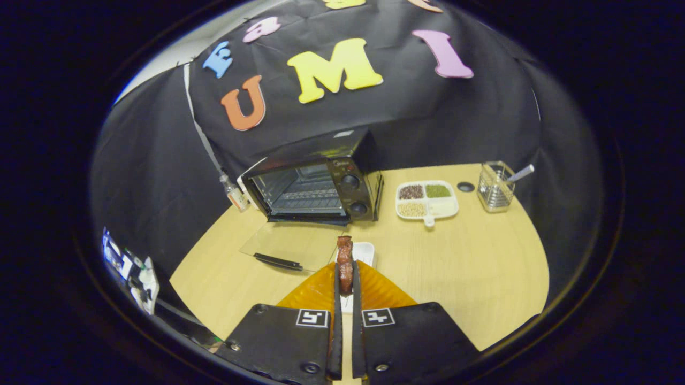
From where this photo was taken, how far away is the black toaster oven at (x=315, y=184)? 57.5 cm, roughly.
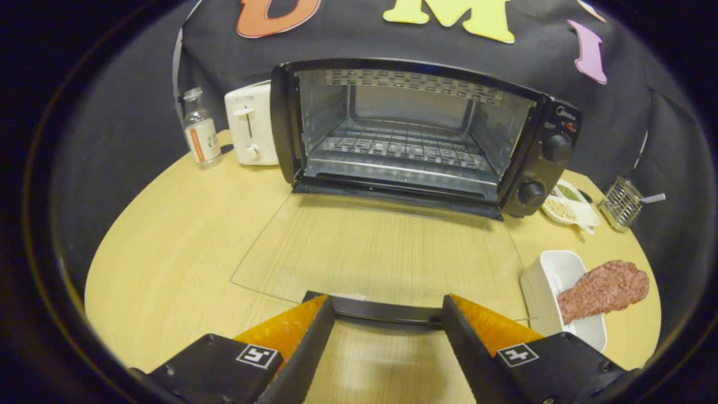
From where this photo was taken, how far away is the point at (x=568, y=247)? 21.2 cm, roughly.
